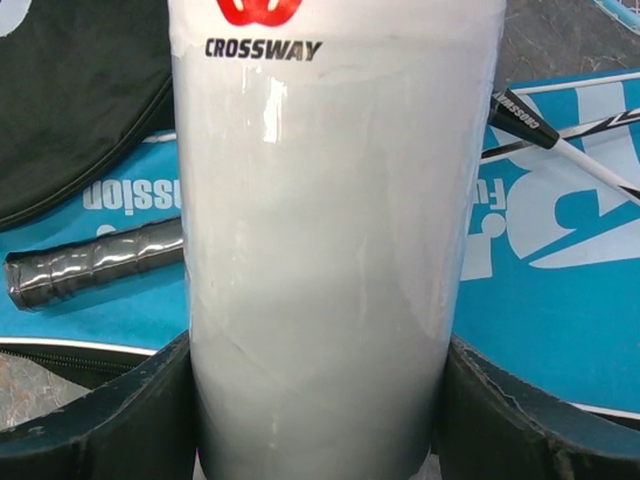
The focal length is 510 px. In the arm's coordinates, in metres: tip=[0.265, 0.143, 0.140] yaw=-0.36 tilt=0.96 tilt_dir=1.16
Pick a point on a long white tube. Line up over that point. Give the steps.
Long white tube: pixel (328, 210)
Going straight down, the gripper lands at: (319, 338)
Gap right in the picture ≈ -0.002 m
Gap up in the picture ≈ 0.024 m
Picture right, in the arm's axes = (cos(yaw), sin(yaw)) = (cos(-0.36), sin(-0.36)) = (0.936, -0.352)
Picture up, in the arm's axes = (-sin(yaw), cos(yaw)) = (0.352, 0.936)
Move = gap right * picture right + gap up * picture up = -0.002 * (0.936, -0.352) + 0.024 * (0.352, 0.936) = (0.007, 0.023) m
New position = tip + move = (0.265, 0.143) + (0.007, 0.023) = (0.272, 0.166) m
Length of the move = sqrt(0.007^2 + 0.023^2) = 0.024 m
Already lined up (within 0.02 m)? 0.024 >= 0.02, so no
